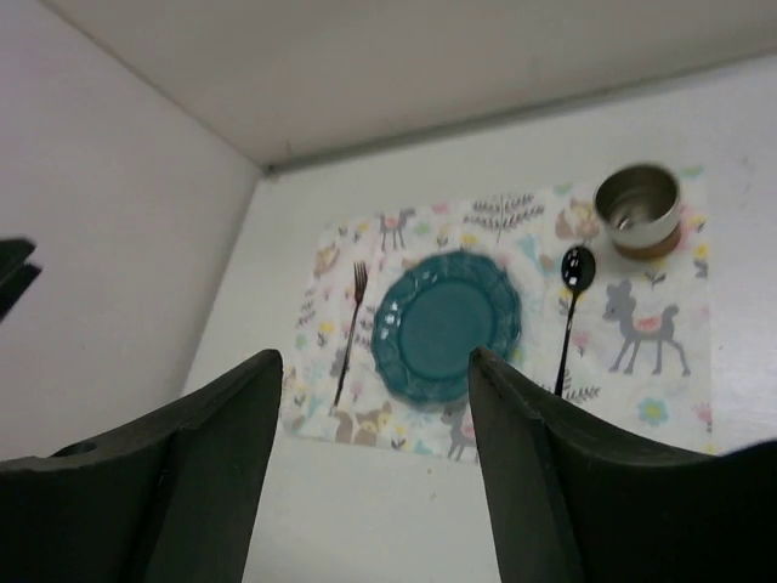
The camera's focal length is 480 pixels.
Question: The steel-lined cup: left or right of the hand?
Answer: right

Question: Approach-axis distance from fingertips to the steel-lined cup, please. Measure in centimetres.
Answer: 30.9

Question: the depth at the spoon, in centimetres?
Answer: 53.5

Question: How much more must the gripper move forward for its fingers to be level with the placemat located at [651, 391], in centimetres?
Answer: 14.1

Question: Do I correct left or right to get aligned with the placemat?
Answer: right

